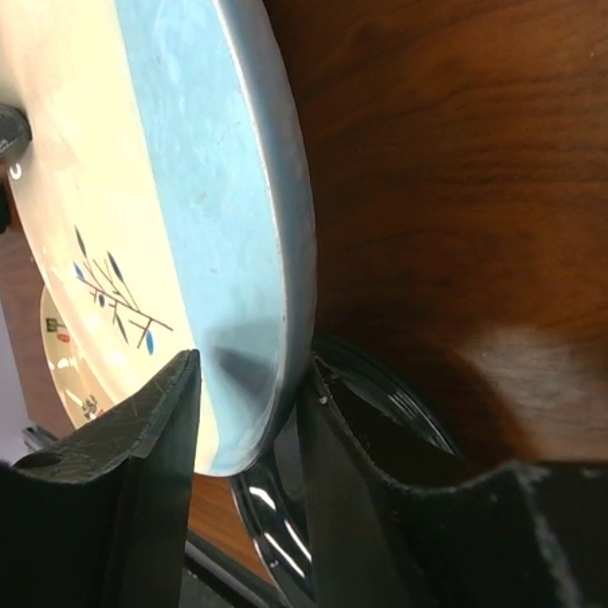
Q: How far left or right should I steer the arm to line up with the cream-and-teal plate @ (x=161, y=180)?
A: Left 2.5 centimeters.
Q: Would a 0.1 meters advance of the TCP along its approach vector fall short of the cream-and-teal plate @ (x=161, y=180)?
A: No.
